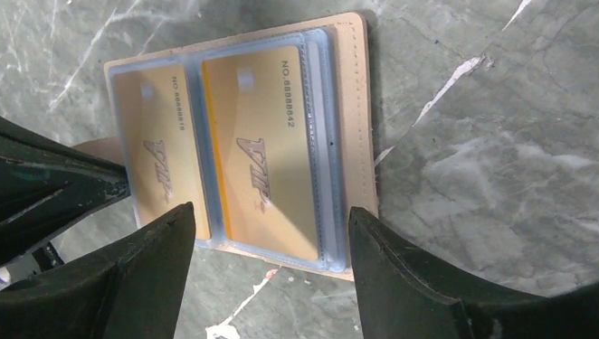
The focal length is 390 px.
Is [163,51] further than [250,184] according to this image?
Yes

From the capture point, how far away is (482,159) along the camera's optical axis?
129 millimetres

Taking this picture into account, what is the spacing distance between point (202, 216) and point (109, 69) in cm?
9.7

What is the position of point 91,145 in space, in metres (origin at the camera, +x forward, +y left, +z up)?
(0.231, 0.126, 0.015)

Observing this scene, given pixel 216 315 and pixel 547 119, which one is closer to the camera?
pixel 547 119

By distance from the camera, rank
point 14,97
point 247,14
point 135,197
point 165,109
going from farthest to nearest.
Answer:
point 14,97 > point 135,197 > point 165,109 > point 247,14

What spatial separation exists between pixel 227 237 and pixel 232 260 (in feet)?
0.08

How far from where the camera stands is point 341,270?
0.531 ft

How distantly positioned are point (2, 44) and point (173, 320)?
29.4 cm

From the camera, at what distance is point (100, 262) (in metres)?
0.09

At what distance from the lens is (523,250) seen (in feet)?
0.43

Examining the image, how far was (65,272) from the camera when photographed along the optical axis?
8.1 cm

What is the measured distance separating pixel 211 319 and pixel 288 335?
0.185 feet

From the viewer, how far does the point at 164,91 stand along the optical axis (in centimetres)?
18.3

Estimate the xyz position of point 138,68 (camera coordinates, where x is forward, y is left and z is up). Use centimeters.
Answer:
(18.9, 7.9, 5.0)

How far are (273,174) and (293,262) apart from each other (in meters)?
0.04

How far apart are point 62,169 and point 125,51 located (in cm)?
7.3

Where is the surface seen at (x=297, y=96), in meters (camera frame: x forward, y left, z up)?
(0.150, 0.001, 0.028)

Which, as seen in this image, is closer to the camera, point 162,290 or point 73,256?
point 162,290

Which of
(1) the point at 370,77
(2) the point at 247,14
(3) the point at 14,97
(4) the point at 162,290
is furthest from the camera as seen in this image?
(3) the point at 14,97

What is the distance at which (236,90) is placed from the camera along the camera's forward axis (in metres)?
0.16

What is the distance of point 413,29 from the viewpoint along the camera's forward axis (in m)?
0.13

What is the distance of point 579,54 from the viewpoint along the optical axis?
0.360 feet
